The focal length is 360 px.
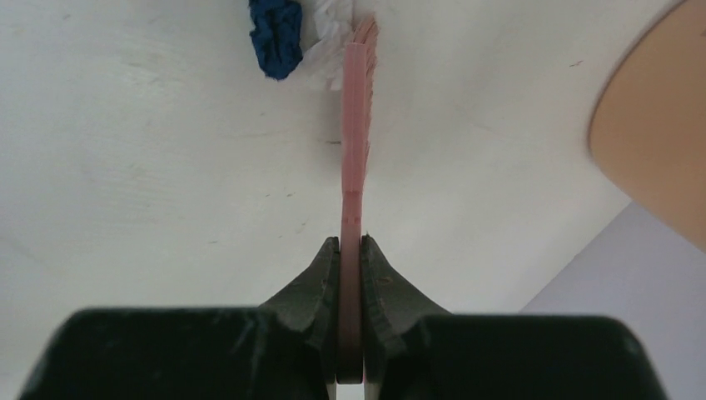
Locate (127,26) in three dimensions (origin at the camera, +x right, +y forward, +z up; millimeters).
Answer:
(-109, 177, 85)

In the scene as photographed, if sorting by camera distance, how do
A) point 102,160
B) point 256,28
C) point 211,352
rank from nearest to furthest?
point 211,352
point 256,28
point 102,160

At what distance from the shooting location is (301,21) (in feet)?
0.658

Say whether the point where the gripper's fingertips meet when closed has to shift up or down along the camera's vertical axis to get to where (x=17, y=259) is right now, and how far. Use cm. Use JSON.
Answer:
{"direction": "down", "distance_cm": 2.3}

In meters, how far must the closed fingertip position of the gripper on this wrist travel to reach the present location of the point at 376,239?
0.197

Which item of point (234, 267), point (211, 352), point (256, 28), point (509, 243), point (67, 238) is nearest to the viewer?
point (211, 352)

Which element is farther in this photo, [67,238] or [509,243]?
[509,243]

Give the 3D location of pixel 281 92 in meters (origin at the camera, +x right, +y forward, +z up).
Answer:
(-0.042, 0.224, 0.066)

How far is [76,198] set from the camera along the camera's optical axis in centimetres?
22.1

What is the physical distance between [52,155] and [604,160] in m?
0.438

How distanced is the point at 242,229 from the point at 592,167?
0.376 meters

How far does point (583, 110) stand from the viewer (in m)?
0.329

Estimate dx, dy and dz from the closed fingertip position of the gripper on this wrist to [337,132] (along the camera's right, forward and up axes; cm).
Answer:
(-0.7, 10.5, 6.4)

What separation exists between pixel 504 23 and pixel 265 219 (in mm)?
224

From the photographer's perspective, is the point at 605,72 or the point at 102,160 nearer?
the point at 102,160

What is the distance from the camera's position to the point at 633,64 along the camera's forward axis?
301 millimetres

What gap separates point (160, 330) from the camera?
32 mm

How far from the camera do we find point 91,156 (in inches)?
8.23

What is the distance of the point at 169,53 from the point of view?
0.190 metres

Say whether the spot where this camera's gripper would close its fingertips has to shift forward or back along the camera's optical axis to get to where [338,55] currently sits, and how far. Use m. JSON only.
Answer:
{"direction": "forward", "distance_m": 0.071}

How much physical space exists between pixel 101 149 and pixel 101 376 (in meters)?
0.222

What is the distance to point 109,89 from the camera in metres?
0.191

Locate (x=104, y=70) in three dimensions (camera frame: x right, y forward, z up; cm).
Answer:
(-12.6, 18.5, 6.6)

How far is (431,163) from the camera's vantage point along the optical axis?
0.305 metres

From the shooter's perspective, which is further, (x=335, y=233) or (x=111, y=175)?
(x=335, y=233)

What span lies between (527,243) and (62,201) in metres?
0.468

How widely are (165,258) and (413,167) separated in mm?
210
